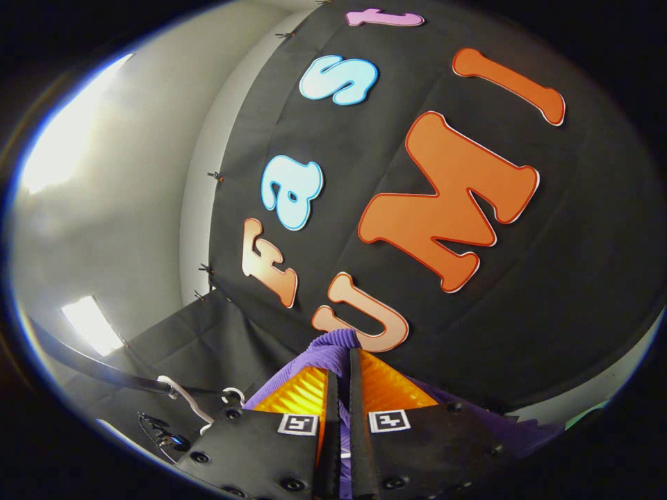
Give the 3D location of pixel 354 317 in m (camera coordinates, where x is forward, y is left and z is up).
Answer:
(0.690, -0.068, -0.246)

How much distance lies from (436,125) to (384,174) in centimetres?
18.9

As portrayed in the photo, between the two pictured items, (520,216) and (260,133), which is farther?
(260,133)

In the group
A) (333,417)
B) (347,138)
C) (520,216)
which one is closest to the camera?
(333,417)

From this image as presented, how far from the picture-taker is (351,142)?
50.8 cm

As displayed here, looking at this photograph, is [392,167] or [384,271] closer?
[392,167]

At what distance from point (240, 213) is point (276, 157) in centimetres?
28.3

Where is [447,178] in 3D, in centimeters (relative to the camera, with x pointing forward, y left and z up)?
(42.0, -24.9, 18.0)

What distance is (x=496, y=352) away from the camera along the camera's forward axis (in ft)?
1.617

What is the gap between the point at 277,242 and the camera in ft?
2.365

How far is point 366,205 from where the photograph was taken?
541mm

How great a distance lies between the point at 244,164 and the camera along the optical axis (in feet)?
2.395

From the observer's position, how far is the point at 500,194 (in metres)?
0.367

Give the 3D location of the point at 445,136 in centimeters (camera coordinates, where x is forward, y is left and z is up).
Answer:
(38.3, -24.2, 28.3)

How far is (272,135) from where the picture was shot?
0.635 metres

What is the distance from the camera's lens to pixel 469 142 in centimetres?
36.2

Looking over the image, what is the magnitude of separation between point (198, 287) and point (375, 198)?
110.5cm

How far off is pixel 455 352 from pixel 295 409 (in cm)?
70.6

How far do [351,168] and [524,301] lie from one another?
605 mm

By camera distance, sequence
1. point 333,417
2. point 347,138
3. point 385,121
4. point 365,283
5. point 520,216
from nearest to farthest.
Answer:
point 333,417, point 520,216, point 385,121, point 347,138, point 365,283

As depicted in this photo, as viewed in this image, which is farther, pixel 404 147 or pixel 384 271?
pixel 384 271

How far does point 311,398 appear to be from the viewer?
7.7cm

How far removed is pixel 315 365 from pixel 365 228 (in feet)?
1.567
